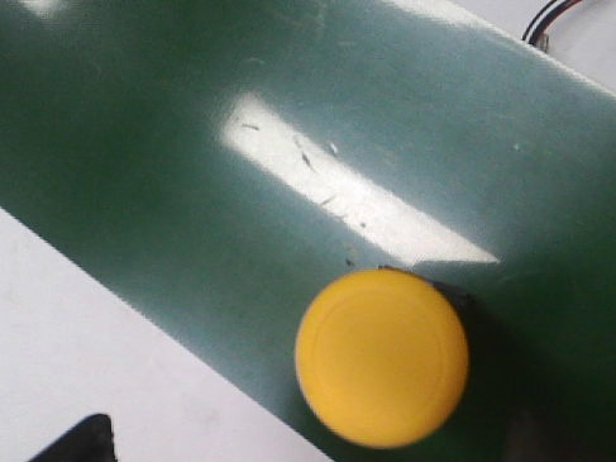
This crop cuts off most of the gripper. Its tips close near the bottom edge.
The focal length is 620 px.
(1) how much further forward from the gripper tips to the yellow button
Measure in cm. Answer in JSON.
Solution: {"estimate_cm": 2.0}
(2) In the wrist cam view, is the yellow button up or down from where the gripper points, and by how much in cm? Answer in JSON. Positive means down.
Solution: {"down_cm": -1.4}
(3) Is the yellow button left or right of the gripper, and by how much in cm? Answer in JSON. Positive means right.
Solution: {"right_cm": 1.2}
